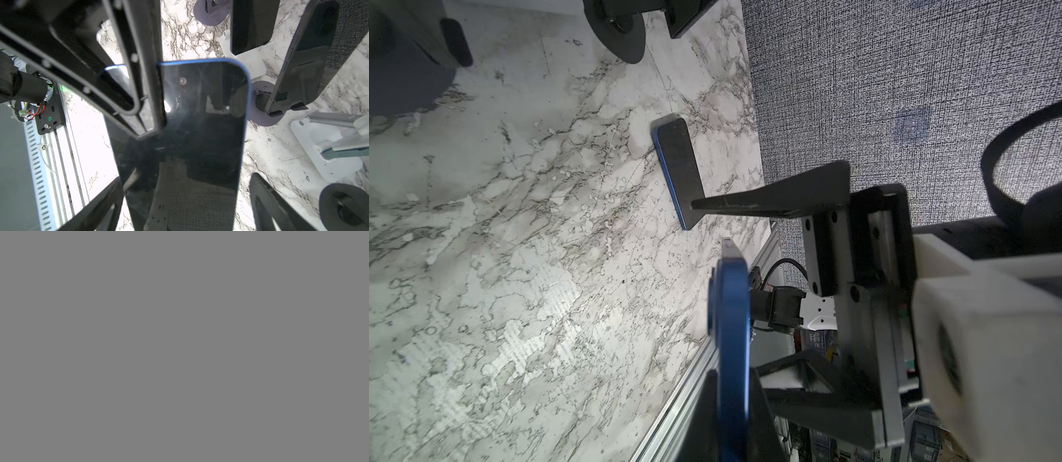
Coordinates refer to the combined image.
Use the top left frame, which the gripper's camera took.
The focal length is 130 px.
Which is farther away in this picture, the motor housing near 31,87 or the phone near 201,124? The motor housing
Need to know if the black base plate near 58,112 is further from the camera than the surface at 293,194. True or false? True
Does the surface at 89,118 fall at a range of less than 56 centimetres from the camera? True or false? True
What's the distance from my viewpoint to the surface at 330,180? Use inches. 8.7 inches
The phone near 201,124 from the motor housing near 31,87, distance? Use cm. 42.3 centimetres
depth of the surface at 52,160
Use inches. 12.1 inches
